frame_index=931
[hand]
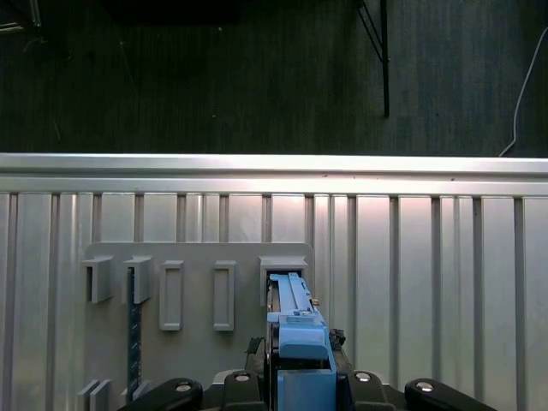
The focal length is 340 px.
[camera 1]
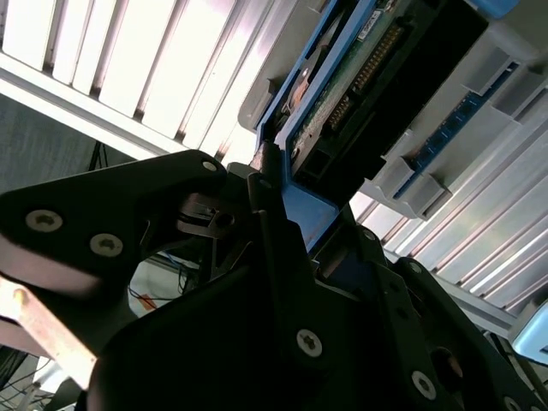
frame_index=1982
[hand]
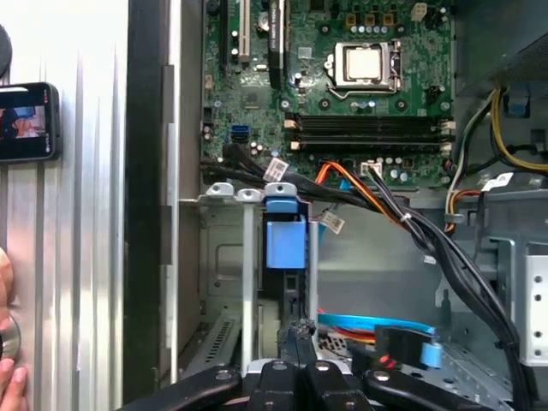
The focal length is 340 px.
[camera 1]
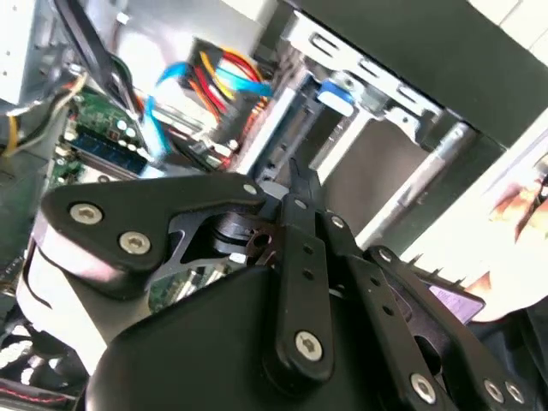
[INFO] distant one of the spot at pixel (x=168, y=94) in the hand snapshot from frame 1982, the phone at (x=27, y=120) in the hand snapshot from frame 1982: The phone at (x=27, y=120) in the hand snapshot from frame 1982
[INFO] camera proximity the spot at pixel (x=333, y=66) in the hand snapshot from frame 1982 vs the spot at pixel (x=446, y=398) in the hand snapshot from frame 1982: The spot at pixel (x=446, y=398) in the hand snapshot from frame 1982
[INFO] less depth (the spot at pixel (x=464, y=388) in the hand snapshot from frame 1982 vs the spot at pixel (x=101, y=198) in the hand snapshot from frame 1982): The spot at pixel (x=464, y=388) in the hand snapshot from frame 1982
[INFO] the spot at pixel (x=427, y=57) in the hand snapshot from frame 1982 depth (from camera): 33.2 cm
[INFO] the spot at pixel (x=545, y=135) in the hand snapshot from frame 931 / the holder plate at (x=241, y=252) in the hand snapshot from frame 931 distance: 132.7 cm
